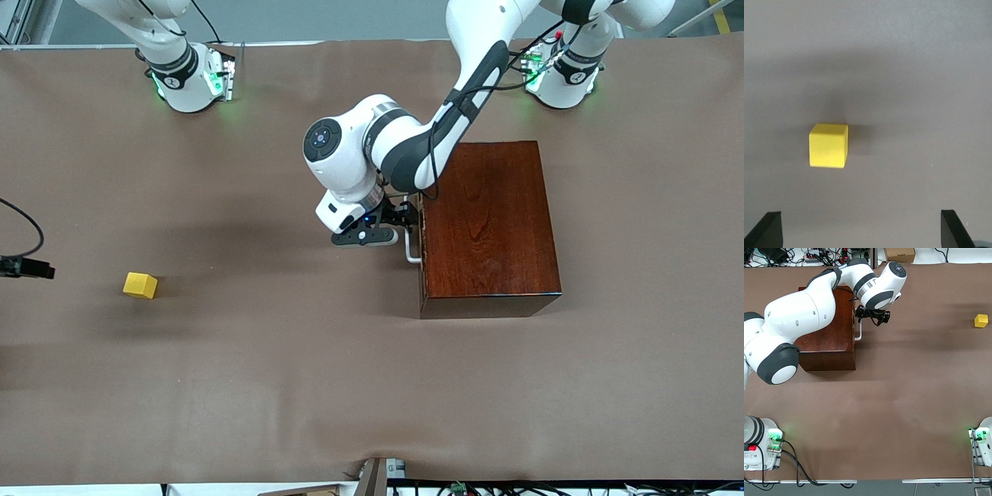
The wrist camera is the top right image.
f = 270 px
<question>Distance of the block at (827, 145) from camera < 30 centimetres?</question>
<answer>No.</answer>
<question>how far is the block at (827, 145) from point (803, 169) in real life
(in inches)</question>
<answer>3.7 inches.</answer>
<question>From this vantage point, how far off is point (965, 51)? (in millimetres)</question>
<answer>376 millimetres.</answer>
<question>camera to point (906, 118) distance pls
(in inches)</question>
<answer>16.1 inches.</answer>
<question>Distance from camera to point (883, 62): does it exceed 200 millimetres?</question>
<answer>Yes.</answer>
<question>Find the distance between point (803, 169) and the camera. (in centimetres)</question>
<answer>44.3 centimetres.</answer>
